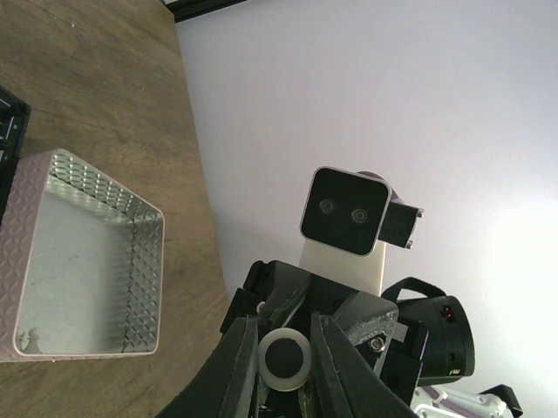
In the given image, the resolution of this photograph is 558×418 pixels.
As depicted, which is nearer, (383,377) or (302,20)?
(383,377)

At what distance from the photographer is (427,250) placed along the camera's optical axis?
686 millimetres

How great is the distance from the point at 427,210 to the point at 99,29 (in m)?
0.633

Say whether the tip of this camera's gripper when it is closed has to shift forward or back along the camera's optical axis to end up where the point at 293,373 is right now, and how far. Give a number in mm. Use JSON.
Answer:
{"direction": "back", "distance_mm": 33}

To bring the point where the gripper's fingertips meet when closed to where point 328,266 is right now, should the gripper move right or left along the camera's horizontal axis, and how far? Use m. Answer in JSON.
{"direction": "right", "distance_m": 0.026}

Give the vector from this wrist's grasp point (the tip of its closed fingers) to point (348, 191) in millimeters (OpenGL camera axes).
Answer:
(35, 46, -90)

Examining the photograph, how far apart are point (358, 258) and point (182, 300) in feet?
1.366

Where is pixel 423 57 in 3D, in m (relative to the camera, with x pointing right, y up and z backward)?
(0.278, 0.305, -0.670)

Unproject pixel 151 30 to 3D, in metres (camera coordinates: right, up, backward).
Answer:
(-0.232, 0.321, -0.597)

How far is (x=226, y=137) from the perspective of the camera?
75.1 centimetres

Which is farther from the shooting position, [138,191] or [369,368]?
[138,191]

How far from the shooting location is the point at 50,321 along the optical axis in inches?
12.19

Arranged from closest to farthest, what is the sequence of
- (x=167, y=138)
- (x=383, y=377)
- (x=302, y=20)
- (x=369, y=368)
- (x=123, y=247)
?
(x=369, y=368) < (x=383, y=377) < (x=123, y=247) < (x=167, y=138) < (x=302, y=20)

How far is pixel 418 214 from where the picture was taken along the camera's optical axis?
0.183 m

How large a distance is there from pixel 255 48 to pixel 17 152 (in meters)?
0.558

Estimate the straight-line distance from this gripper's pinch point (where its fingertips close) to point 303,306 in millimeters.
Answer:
83

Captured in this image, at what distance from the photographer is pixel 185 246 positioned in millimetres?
580

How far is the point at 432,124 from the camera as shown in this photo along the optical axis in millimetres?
672

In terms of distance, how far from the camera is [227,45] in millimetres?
741

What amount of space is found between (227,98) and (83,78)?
36.8 centimetres

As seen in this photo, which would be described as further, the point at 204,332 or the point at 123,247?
the point at 204,332

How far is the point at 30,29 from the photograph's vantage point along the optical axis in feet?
1.141

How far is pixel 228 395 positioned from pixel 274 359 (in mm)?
13

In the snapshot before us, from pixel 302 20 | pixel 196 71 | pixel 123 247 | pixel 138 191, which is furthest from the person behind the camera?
pixel 196 71

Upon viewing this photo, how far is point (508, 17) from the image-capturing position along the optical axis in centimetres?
63.6

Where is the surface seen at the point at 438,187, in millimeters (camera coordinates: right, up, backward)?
(311, 48, -676)

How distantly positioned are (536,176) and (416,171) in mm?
217
